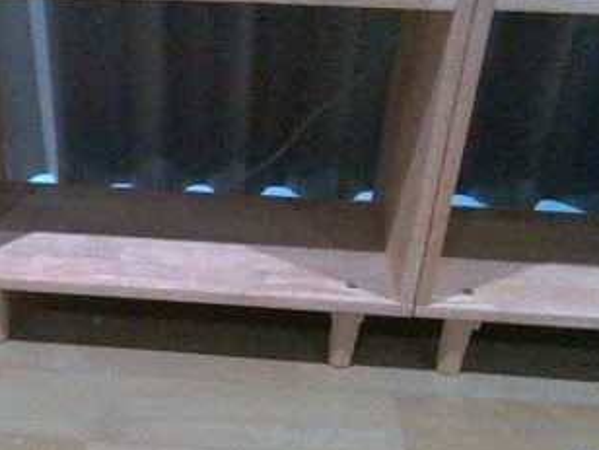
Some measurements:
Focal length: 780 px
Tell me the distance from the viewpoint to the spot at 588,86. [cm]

approximately 126.4 centimeters

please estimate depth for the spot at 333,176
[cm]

approximately 123.9 centimeters

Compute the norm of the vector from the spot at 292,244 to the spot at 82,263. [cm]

approximately 29.0 centimeters

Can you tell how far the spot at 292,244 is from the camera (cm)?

approximately 108.7 centimeters

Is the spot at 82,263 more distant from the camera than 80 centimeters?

yes

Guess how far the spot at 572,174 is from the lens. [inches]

approximately 52.4 inches

